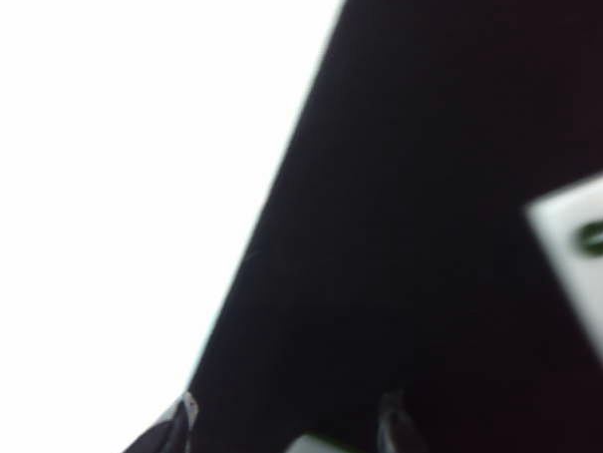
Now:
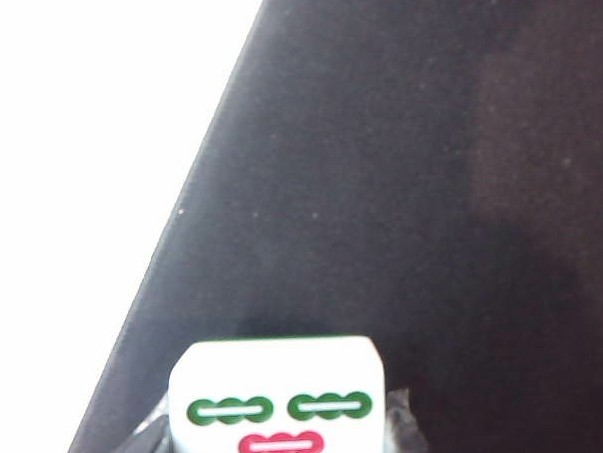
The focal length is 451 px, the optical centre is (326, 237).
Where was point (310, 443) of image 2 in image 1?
out of view
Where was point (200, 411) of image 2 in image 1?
moved
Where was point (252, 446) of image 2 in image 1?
out of view
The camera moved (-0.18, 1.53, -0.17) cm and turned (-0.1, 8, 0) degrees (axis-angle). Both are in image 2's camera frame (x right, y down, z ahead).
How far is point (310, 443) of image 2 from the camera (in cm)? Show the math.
In image 1: out of view, so can't triangulate
Depth ~ 9.1 cm
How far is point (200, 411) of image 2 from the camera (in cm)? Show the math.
In image 1: it moved, so can't triangulate
Depth ~ 9.0 cm
